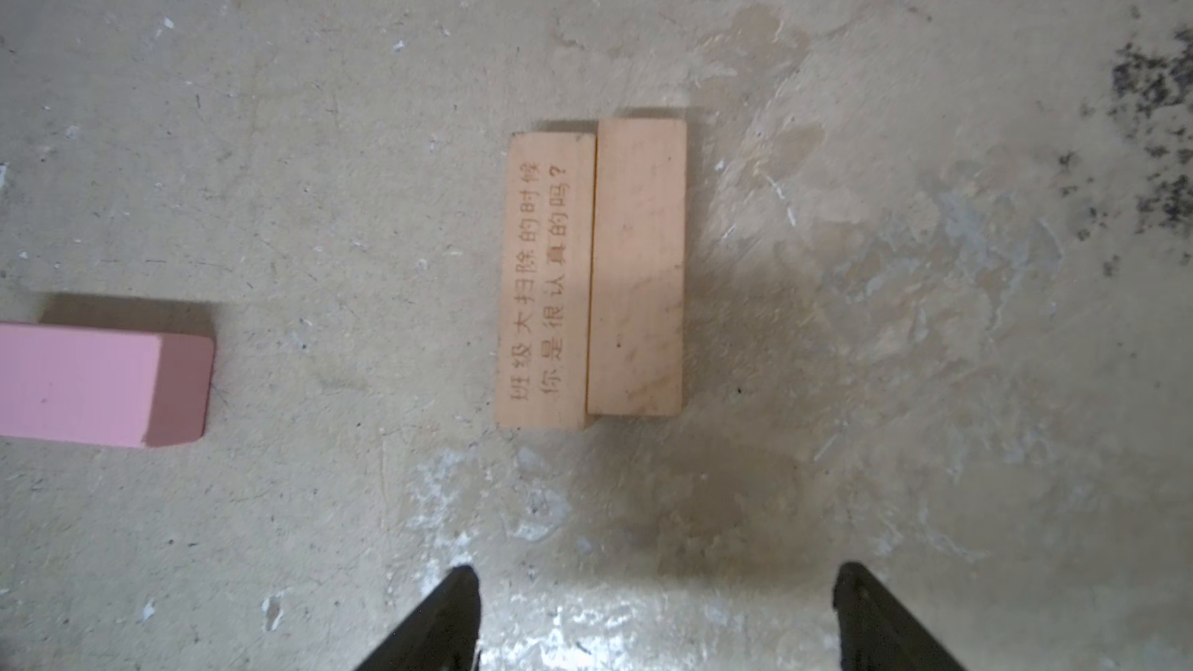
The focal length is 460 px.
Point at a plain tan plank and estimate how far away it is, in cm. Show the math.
Location: (635, 373)
Endpoints: (634, 414), (639, 119)
Apparent span = sqrt((639 - 634)^2 + (414 - 119)^2) = 295 px
Physical span: about 7.4 cm
Distance = focal length * physical span / apparent span = 460 * 7.4 / 295 = 11.5 cm
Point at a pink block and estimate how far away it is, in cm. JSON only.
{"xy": [105, 387], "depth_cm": 12.5}
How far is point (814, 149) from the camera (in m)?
0.137
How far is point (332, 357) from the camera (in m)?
0.139
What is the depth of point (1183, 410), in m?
0.128
